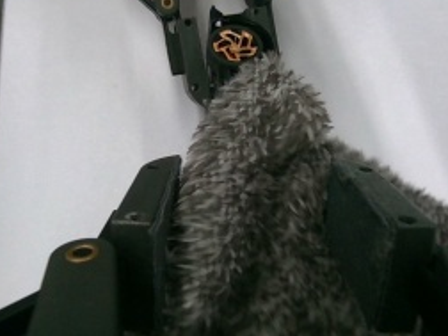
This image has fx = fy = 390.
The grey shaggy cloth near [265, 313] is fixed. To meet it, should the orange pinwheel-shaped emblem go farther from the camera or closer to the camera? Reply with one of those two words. Closer
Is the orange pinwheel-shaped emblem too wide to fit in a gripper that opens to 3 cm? Nope
